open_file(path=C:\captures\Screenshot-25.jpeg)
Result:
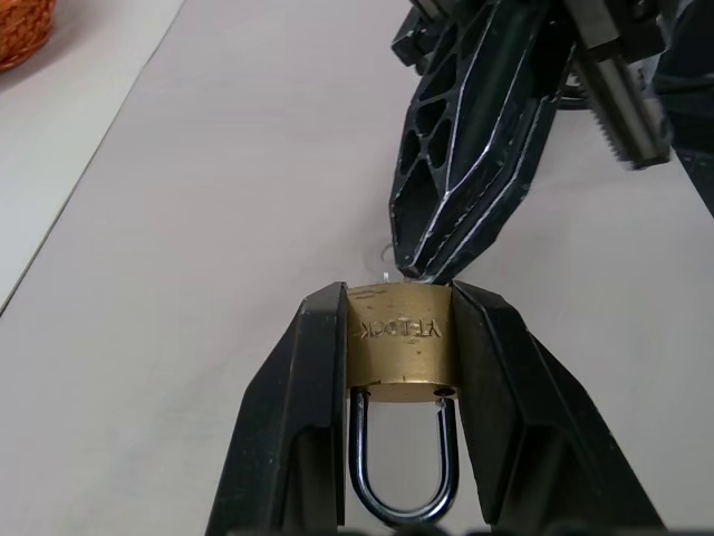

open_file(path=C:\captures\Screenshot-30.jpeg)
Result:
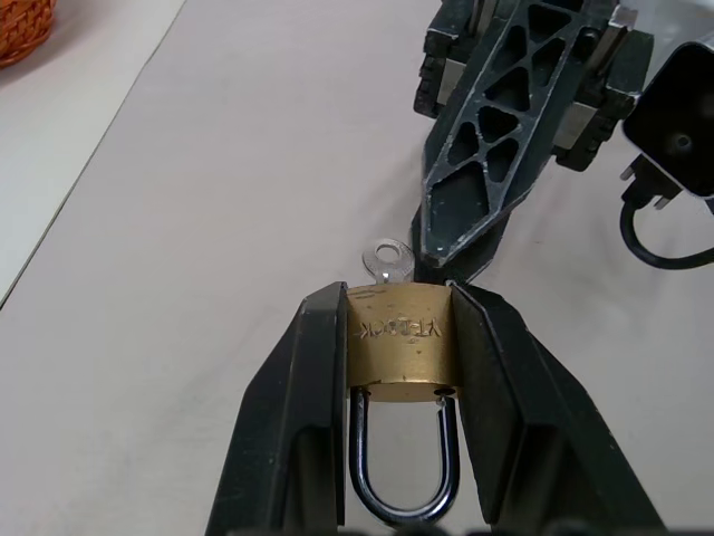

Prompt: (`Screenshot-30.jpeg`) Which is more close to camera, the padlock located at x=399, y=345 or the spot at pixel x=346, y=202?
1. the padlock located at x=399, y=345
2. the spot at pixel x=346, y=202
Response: 1

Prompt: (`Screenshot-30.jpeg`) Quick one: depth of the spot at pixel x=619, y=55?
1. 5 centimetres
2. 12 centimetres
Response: 2

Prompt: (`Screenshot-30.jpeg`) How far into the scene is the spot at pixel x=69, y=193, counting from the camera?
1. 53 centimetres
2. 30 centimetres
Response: 2

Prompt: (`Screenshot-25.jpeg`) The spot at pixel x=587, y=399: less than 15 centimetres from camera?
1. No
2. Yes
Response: 2

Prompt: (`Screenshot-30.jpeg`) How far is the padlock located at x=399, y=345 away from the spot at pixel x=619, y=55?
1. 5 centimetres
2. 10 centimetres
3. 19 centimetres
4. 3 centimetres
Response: 2

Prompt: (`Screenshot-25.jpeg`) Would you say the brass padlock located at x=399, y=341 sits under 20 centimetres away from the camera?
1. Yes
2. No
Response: 1

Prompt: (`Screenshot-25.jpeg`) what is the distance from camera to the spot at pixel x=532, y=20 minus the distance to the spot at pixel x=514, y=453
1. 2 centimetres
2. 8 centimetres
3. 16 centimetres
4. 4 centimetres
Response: 4

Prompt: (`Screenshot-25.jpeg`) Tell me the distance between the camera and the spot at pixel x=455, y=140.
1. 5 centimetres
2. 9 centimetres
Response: 2

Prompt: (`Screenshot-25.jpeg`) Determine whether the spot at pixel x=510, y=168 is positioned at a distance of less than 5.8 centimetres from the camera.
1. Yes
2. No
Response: 2

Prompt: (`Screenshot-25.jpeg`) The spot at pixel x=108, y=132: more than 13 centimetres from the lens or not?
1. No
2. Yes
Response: 2

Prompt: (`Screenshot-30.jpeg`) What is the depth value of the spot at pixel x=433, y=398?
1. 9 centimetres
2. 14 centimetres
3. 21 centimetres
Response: 1

